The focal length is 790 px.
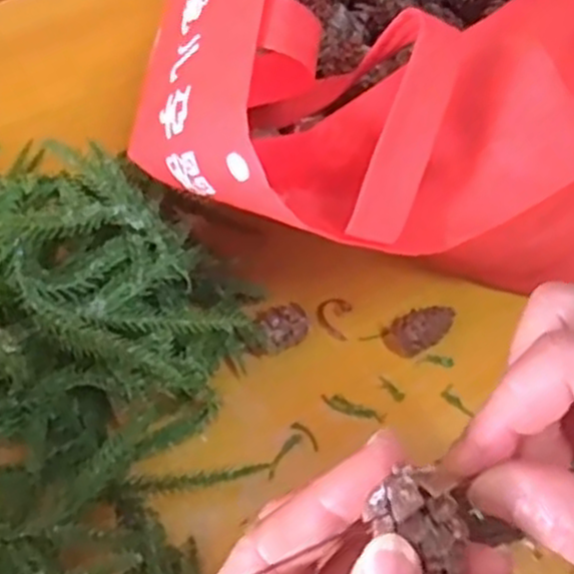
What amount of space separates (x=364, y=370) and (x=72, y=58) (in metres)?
0.318

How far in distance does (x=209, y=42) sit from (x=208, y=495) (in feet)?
0.704

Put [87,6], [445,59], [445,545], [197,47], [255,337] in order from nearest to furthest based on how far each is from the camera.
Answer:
1. [445,545]
2. [445,59]
3. [197,47]
4. [255,337]
5. [87,6]

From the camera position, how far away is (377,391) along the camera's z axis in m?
0.425

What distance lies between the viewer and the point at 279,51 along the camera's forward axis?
0.304 metres

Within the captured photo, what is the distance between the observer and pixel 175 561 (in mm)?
382

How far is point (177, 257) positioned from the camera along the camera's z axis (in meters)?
0.393

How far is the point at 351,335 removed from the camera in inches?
17.42

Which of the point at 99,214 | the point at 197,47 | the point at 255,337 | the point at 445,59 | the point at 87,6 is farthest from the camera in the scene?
the point at 87,6

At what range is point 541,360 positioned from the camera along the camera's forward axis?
0.187 metres

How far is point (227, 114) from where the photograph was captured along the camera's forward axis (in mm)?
311

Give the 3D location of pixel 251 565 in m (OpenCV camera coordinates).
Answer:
(-0.007, 0.063, 0.195)

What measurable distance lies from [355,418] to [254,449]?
5.2cm

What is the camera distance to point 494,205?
1.125ft

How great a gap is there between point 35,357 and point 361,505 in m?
0.244

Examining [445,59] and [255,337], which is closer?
[445,59]

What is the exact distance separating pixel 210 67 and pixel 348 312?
0.171 meters

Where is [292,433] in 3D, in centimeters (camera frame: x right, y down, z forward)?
(0.4, 7.3, 41.8)

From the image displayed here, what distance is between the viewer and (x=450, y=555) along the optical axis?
18.5cm

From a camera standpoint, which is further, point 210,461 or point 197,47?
point 210,461

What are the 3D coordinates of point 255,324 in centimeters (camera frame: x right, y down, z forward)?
(-1.5, 1.9, 42.8)

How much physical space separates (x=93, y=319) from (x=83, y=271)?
0.026m

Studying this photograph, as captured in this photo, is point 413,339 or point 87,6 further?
point 87,6
